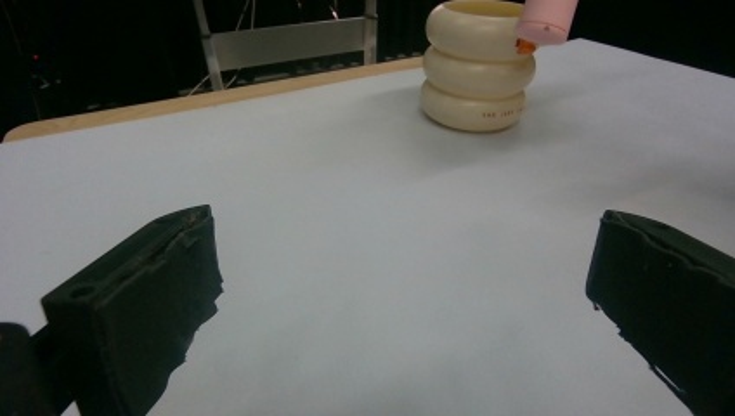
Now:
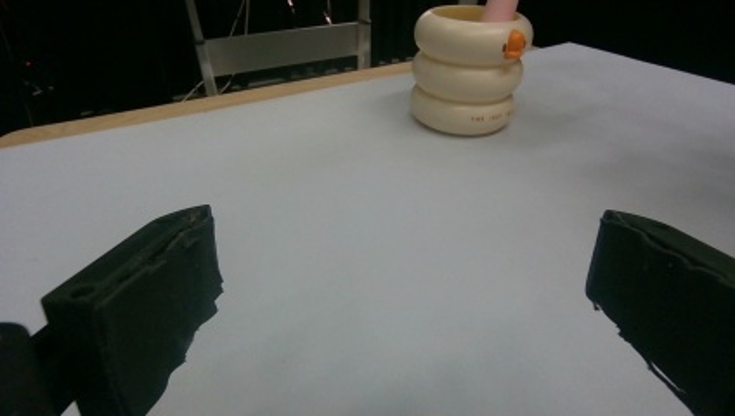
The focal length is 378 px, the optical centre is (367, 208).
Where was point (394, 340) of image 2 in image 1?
[405, 340]
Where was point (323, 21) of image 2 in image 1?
[329, 16]
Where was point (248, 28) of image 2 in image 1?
[254, 23]
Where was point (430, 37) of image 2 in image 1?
[442, 31]
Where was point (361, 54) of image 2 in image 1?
[367, 49]
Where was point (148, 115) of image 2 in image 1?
[155, 109]
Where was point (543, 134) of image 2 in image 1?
[555, 131]
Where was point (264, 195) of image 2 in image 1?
[273, 190]
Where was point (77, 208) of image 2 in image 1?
[85, 203]
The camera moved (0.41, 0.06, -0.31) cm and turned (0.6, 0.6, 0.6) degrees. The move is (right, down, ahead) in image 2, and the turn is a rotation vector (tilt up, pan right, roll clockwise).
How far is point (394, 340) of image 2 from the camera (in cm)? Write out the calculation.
Match in image 1: (405, 340)
Lens distortion: small
With the camera's turn undone = (405, 340) rotated by (-0.6, -0.6, -0.6) degrees = (403, 344)
Parallax in x = 403 - 394 = 9 px, too small to triangulate
Depth ≈ 18.5 cm
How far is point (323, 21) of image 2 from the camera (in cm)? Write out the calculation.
Match in image 1: (329, 16)
Lens distortion: small
With the camera's turn undone = (329, 16) rotated by (-0.6, -0.6, -0.6) degrees = (323, 21)
Parallax in x = 323 - 323 = 0 px, too small to triangulate
Depth ≈ 185.4 cm
